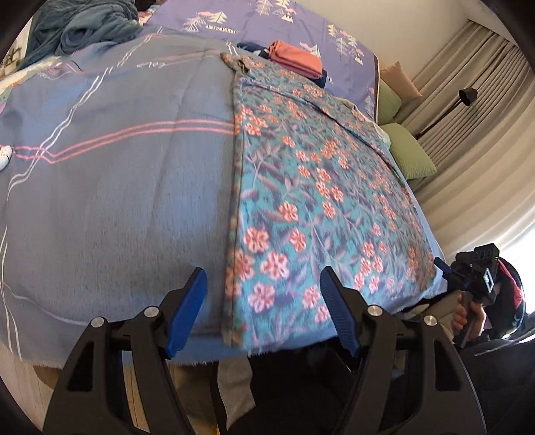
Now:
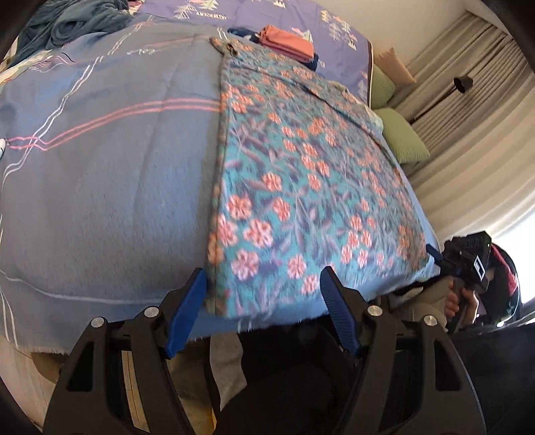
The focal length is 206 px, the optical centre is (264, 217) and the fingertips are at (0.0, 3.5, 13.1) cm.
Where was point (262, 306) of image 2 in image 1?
[277, 336]
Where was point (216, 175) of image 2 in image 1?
[233, 206]
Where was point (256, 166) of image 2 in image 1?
[272, 195]
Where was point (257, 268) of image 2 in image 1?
[273, 300]
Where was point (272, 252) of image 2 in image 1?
[288, 284]
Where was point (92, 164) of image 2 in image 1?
[102, 185]
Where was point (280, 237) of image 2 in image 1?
[296, 269]
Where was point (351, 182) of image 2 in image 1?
[364, 207]
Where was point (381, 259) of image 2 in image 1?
[391, 283]
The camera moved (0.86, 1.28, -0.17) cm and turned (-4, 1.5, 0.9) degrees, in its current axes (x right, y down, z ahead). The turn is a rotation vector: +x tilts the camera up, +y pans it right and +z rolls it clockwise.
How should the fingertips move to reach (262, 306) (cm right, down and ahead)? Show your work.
In image 1: (277, 336)
Lens distortion: too large to triangulate
Depth by eye ≈ 14.2 cm
Right of the camera ≈ -0.2 cm
Down from the camera ≈ 6.5 cm
Offset = (right, down, depth) - fingertips = (-0.2, 6.5, 14.2) - (0.0, 3.5, 13.1) = (-0.2, 3.0, 1.1) cm
Is that point where the fingertips would close? no
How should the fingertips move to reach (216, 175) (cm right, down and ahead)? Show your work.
In image 1: (233, 206)
Lens distortion: small
With the camera's turn undone = (233, 206) rotated by (4, -1.5, -0.9) degrees = (227, 192)
Shift in y = 192 - 175 = 17 px
Pixels from centre = 192 - 217 = -25 px
Depth = (focal length · move down - pixels from centre · move ahead) / shift = (206 · 1.28 - (-25) · (-0.17)) / 17 = (263.68 - 4.25) / 17 = 259.43 / 17 = 15.3 cm
Right of the camera ≈ -3.7 cm
Down from the camera ≈ -3.2 cm
Offset = (right, down, depth) - fingertips = (-3.7, -3.2, 15.3) - (0.0, 3.5, 13.1) = (-3.7, -6.7, 2.2) cm
Is that point where the fingertips would close? no
